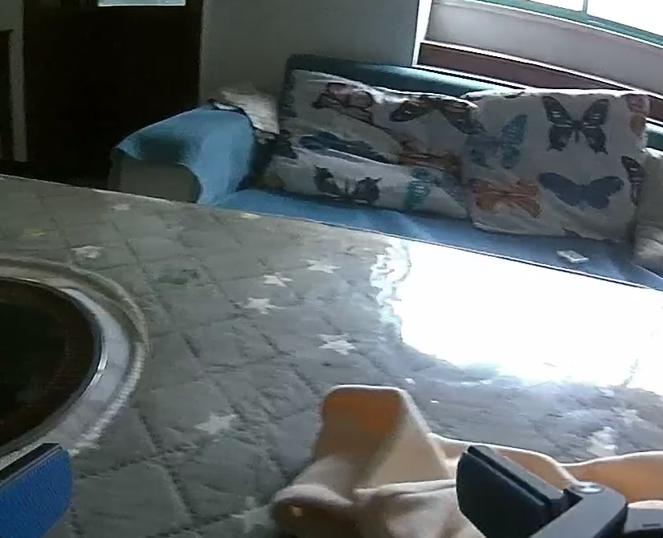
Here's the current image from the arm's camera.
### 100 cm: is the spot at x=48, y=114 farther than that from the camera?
yep

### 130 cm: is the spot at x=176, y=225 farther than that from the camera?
nope

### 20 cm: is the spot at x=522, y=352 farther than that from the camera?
yep

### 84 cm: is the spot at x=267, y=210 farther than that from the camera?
yep

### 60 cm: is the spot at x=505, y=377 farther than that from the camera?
nope

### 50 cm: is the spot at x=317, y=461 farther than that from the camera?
nope

